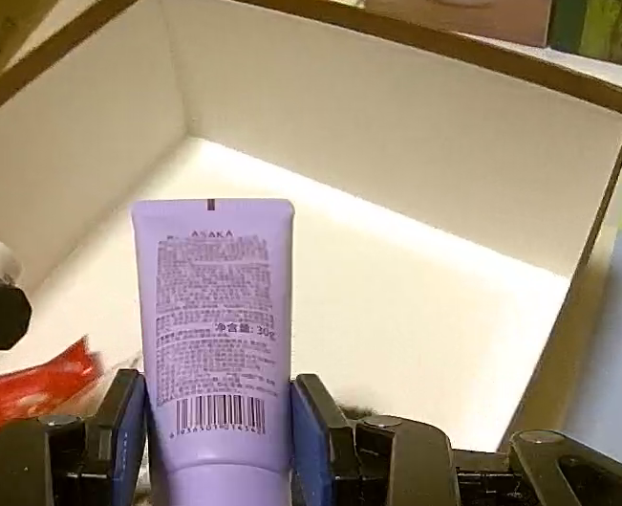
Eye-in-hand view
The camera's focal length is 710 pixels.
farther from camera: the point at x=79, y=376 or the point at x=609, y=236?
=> The point at x=609, y=236
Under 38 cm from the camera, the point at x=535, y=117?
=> Yes
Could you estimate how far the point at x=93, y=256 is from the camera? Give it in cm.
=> Roughly 36.3 cm
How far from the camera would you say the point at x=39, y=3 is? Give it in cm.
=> Roughly 113.9 cm
